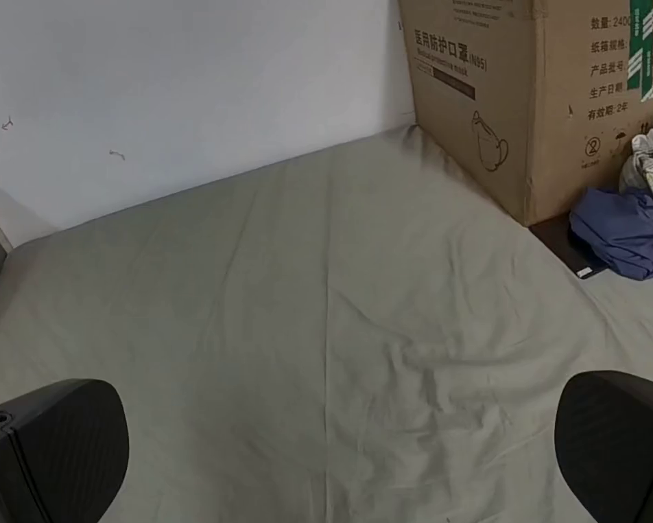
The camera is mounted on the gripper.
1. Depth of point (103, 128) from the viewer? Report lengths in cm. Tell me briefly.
About 99.3 centimeters from the camera.
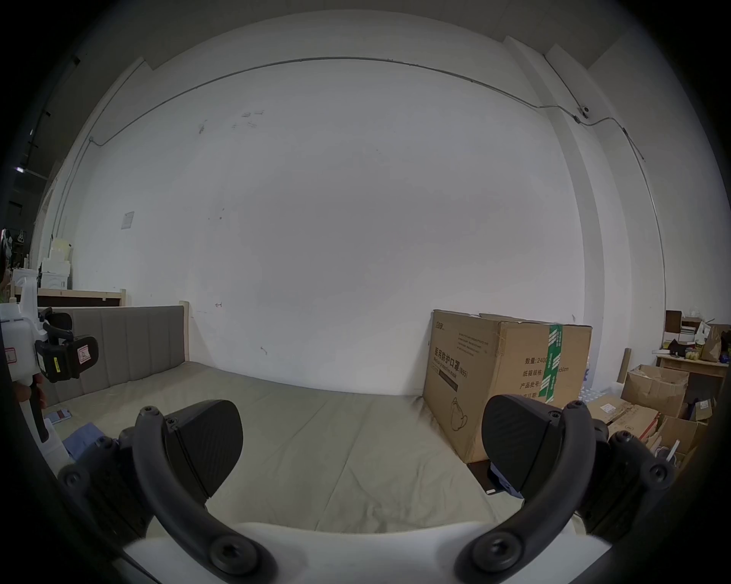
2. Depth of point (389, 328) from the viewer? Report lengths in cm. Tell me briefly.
About 99.4 centimeters from the camera.
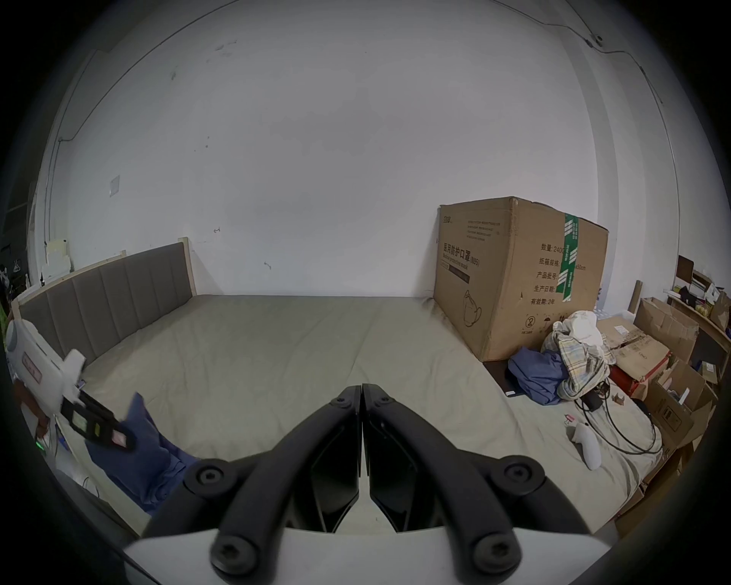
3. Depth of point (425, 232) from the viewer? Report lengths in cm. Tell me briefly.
About 107.7 centimeters from the camera.
